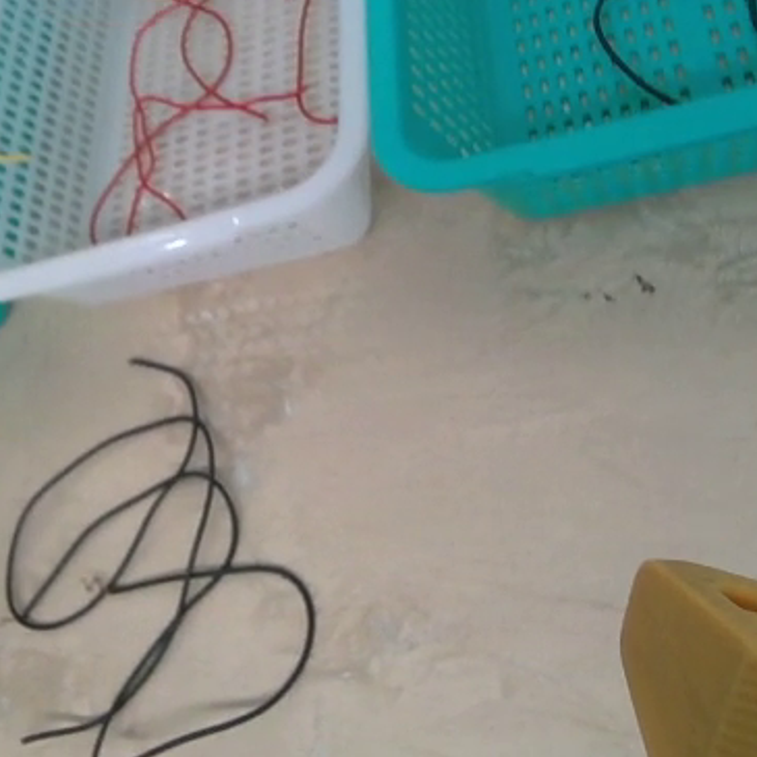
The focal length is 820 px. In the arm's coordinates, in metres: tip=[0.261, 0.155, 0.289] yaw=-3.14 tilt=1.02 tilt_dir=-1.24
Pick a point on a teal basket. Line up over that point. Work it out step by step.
Teal basket: at (502, 100)
Spot straight below the gripper: (626, 683)
Offset right in the picture ~ -0.011 m
Offset up in the picture ~ 0.280 m
Picture right, in the arm's axes = (cos(yaw), sin(yaw)) = (cos(-3.14), sin(-3.14)) = (-1.000, -0.002)
Picture up, in the arm's axes = (-sin(yaw), cos(yaw)) = (0.002, -1.000)
Move = offset right * picture right + offset up * picture up = -0.011 * (-1.000, -0.002) + 0.280 * (0.002, -1.000) = (0.012, -0.280) m
Goal = tip + move = (0.261, 0.155) + (0.012, -0.280) = (0.273, -0.125) m
Length of the move = sqrt(0.012**2 + (-0.280)**2) = 0.280 m
Lined up before the move (within 0.02 m)? 0.280 >= 0.02, so no
